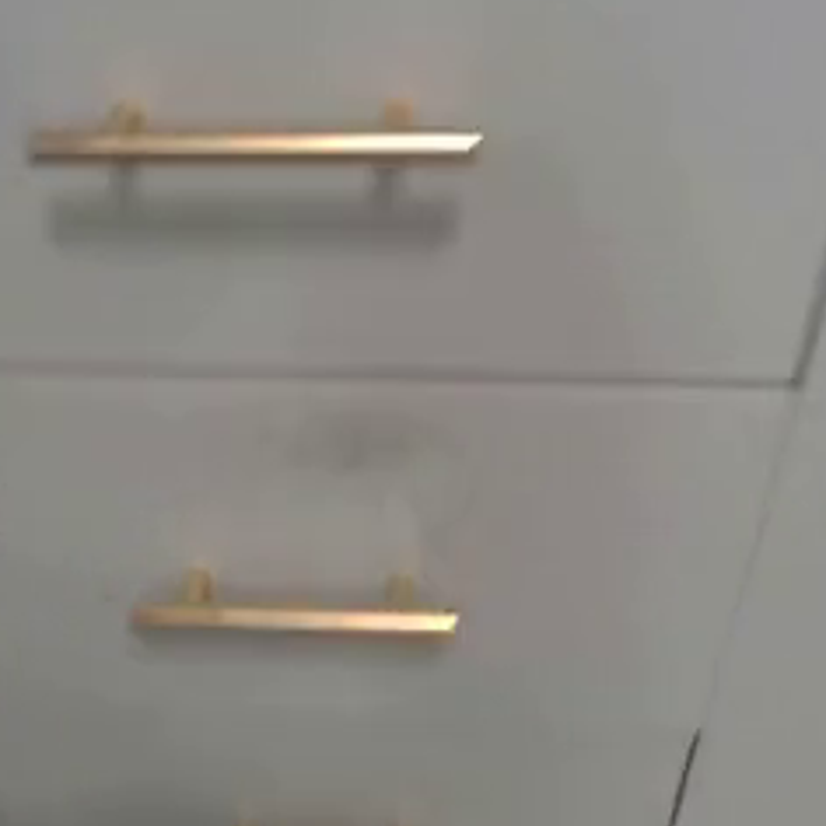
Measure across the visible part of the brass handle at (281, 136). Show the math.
Actual size ≈ 14.8 cm
Opposite edges: (33, 136), (481, 136)
Size in pixels = 481 − 33 = 448 px
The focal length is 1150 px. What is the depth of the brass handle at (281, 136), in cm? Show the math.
Distance from the camera = focal length × actual size / size in pixels = 1150 × 14.8 / 448 = 38.0 cm
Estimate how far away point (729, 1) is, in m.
0.357
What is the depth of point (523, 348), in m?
0.457
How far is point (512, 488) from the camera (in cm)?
51.1
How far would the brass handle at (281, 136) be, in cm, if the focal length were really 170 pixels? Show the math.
Distance from the camera = focal length × actual size / size in pixels = 170 × 14.8 / 448 = 5.6 cm
